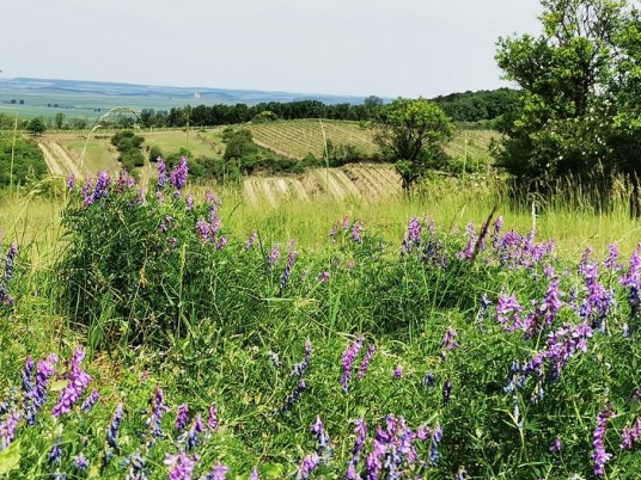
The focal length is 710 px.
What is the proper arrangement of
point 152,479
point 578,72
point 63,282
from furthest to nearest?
point 578,72, point 63,282, point 152,479

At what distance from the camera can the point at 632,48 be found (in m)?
14.2

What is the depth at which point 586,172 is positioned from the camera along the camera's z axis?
15269 mm

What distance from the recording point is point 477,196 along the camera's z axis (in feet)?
36.9

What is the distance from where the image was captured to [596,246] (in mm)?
6640

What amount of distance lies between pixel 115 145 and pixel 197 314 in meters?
44.6

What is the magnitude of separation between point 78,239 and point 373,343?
66.0 inches

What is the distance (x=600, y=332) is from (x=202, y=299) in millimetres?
1897

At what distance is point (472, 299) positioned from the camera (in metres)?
3.98

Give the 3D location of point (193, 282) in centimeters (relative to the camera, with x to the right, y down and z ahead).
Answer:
(-65, 22, 362)

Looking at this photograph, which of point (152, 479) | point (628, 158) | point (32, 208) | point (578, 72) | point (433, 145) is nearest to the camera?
point (152, 479)

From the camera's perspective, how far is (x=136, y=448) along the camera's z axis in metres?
1.86

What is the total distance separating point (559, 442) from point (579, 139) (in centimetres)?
1438

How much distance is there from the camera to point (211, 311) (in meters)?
3.53

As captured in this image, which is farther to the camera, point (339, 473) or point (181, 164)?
point (181, 164)

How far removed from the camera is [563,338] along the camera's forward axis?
2.25 metres

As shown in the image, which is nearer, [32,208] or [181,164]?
[181,164]

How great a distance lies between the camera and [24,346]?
314 cm

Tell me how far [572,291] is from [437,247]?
4.08ft

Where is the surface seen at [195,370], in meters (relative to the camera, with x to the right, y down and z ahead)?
(-0.52, 0.54, 2.92)

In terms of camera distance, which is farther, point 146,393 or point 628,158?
point 628,158

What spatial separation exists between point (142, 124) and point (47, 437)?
3.29 m

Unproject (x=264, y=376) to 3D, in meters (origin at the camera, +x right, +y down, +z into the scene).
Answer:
(-0.23, 0.56, 2.90)
